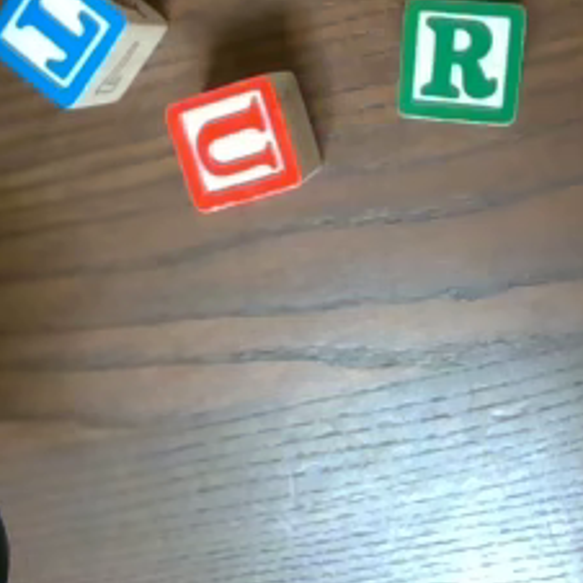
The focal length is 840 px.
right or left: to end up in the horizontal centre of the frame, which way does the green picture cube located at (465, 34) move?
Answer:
left
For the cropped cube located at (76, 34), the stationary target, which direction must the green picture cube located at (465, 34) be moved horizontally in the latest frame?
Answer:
left
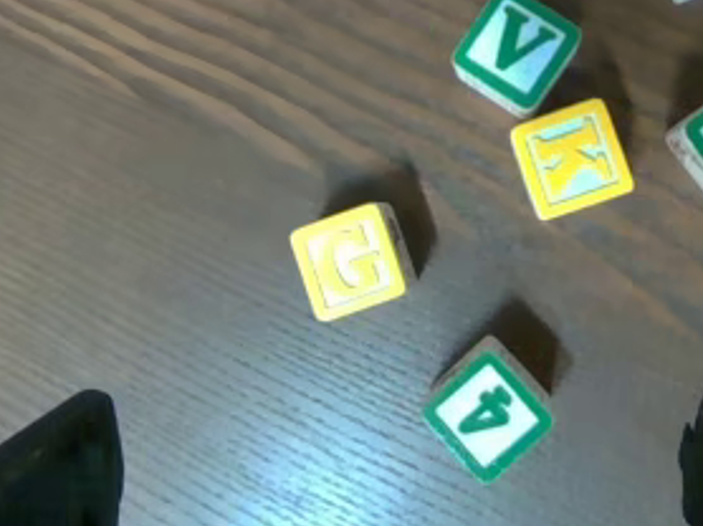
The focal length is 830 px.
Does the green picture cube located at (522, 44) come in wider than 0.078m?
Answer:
no
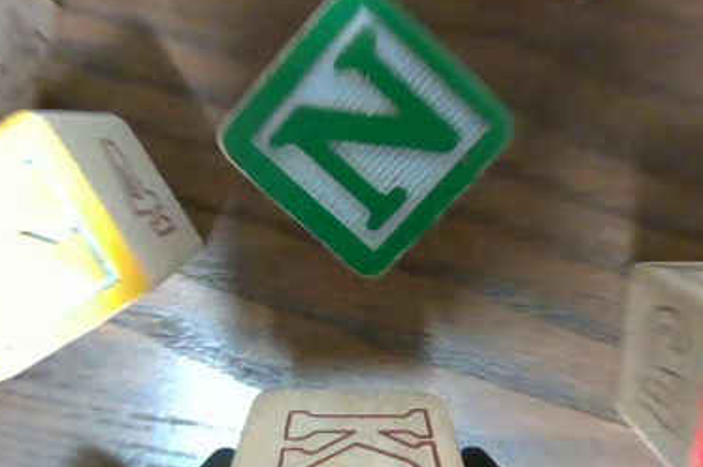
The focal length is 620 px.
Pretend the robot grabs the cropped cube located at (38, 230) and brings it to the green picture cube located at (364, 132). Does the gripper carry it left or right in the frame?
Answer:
right
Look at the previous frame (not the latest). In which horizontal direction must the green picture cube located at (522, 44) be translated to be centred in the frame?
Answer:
left
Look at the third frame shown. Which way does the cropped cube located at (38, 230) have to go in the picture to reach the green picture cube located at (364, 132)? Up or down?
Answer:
up
